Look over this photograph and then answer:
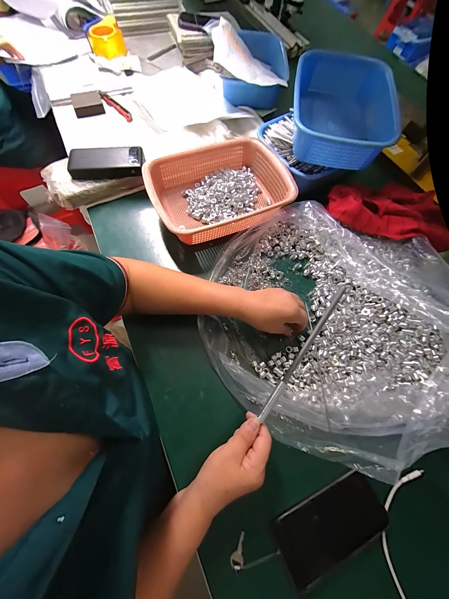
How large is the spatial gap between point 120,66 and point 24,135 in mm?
463

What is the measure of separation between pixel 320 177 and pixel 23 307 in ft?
1.874

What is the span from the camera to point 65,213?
1108 millimetres

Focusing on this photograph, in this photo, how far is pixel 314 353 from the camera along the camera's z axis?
0.396 metres

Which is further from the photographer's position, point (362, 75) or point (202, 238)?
point (362, 75)

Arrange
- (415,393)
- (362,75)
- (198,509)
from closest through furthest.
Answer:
(198,509) < (415,393) < (362,75)

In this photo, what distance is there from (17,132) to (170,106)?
0.598m

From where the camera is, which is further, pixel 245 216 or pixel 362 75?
pixel 362 75

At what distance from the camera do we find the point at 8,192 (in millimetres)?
952

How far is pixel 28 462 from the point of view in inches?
5.76

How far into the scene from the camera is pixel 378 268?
42.8 centimetres

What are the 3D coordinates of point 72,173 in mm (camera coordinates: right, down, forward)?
(-316, -262, 451)

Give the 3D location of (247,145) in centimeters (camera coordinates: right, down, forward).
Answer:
(5.3, -36.2, 51.0)

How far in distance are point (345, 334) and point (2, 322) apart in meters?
0.459

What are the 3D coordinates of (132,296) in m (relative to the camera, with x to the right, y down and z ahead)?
(-0.143, -0.005, 0.335)

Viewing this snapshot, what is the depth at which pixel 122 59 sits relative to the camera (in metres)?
0.660

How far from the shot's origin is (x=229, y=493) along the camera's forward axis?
26.1 cm

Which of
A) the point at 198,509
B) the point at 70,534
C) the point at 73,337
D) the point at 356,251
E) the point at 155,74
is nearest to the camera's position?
the point at 70,534

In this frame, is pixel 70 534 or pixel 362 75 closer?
pixel 70 534

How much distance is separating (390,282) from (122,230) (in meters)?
0.560

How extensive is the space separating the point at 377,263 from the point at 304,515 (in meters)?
0.443

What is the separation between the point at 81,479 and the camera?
0.547 ft

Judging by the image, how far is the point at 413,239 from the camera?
0.414m
